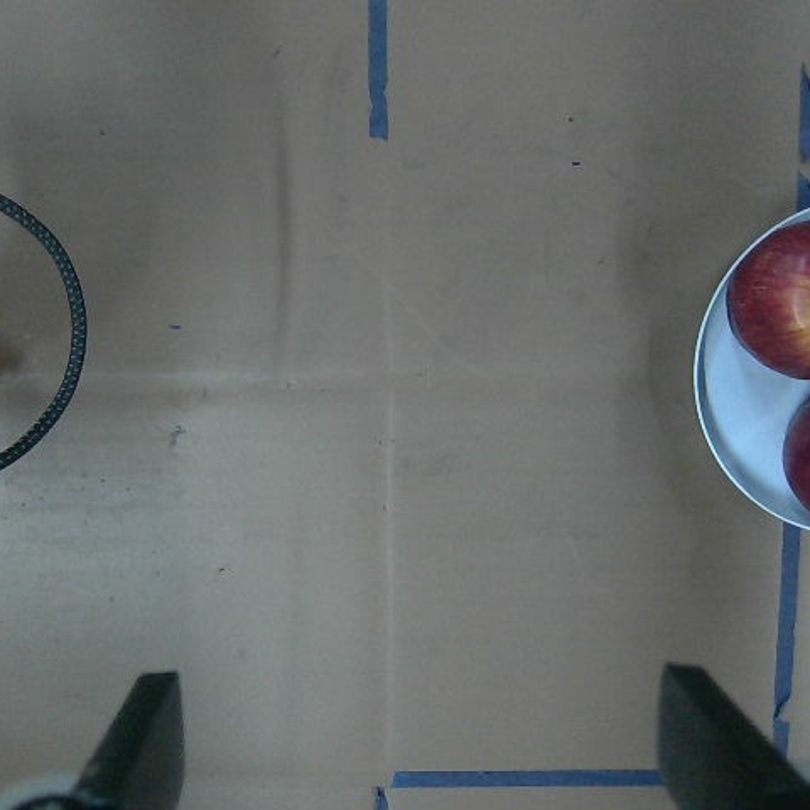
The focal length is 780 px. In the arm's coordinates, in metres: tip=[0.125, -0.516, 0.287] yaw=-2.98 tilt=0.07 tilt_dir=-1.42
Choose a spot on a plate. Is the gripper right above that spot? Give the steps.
Plate: at (746, 404)
Going straight down, the gripper lands at: (383, 494)
Error right in the image: about 0.198 m
Error up in the image: about 0.048 m
Image right, in the arm's axes = (cos(yaw), sin(yaw)) = (cos(-2.98), sin(-2.98)) = (-0.987, -0.161)
Image up, in the arm's axes = (-sin(yaw), cos(yaw)) = (0.161, -0.987)
Move = error right * image right + error up * image up = 0.198 * (-0.987, -0.161) + 0.048 * (0.161, -0.987) = (-0.188, -0.079) m
New position = tip + move = (0.125, -0.516) + (-0.188, -0.079) = (-0.063, -0.595) m
Distance to move = sqrt((-0.188)^2 + (-0.079)^2) = 0.204 m
Lined up (within 0.02 m)? 0.204 >= 0.02, so no
